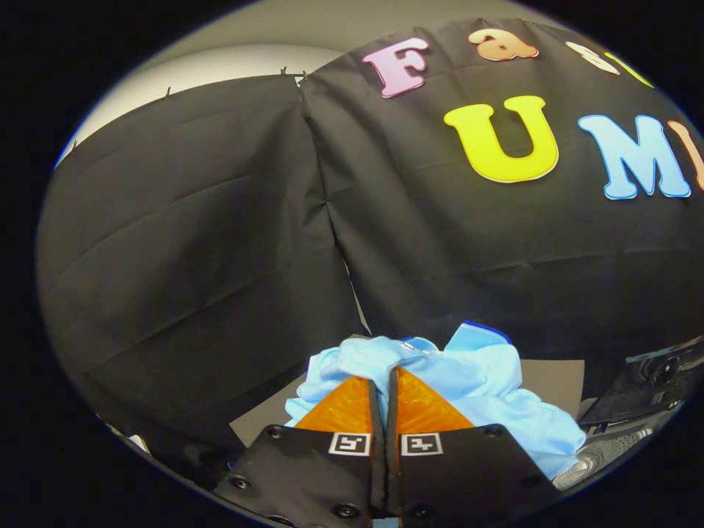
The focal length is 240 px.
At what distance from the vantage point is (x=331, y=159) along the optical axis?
746 millimetres

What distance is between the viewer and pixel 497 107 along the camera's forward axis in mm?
452

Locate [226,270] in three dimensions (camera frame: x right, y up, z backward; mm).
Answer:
(-363, -19, -629)

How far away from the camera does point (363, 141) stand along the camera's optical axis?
2.247ft

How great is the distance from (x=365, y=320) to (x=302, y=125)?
907 millimetres

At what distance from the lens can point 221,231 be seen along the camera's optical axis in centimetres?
62.3

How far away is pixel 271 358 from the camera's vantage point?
67.8 centimetres

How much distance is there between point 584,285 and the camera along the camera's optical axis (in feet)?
1.472

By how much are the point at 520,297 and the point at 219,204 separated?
0.961 m

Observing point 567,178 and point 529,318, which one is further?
point 529,318

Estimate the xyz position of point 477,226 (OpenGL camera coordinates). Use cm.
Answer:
(35.5, 12.9, -61.3)

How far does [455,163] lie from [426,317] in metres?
0.591

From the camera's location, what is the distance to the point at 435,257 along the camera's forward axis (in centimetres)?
70.7

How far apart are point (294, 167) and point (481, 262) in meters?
0.703

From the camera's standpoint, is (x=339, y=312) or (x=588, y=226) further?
(x=339, y=312)

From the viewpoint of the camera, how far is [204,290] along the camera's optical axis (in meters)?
0.591
